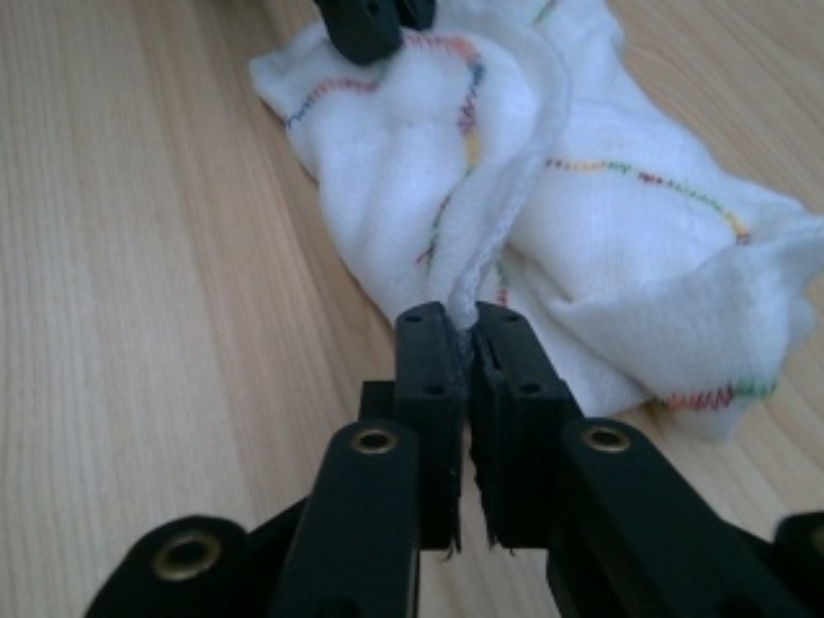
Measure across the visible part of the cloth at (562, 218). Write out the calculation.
Actual span: about 12.6 cm
Opposite edges: (385, 62), (764, 396)
Span in the image = sqrt((764 - 385)^2 + (396 - 62)^2) = 505 px
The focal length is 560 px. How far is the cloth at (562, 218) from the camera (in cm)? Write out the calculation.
Distance = focal length * actual span / span in the image = 560 * 12.6 / 505 = 14.0 cm
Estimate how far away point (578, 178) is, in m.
0.151
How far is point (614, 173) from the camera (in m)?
0.152
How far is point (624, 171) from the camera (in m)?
0.153
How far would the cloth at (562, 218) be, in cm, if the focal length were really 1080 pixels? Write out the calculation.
Distance = focal length * actual span / span in the image = 1080 * 12.6 / 505 = 26.9 cm
